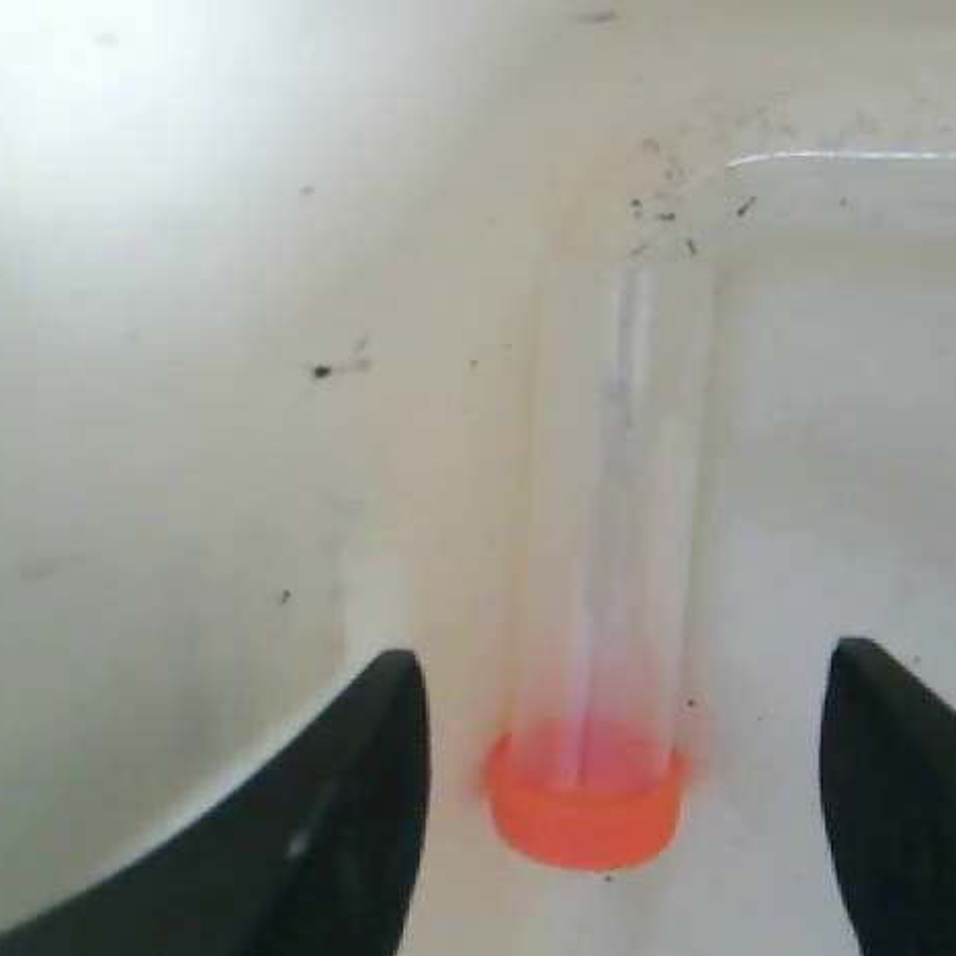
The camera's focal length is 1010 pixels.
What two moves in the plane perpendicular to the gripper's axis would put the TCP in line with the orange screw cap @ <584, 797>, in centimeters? 0.6cm left / 4.6cm down
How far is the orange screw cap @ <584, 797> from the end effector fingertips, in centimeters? 6.2cm
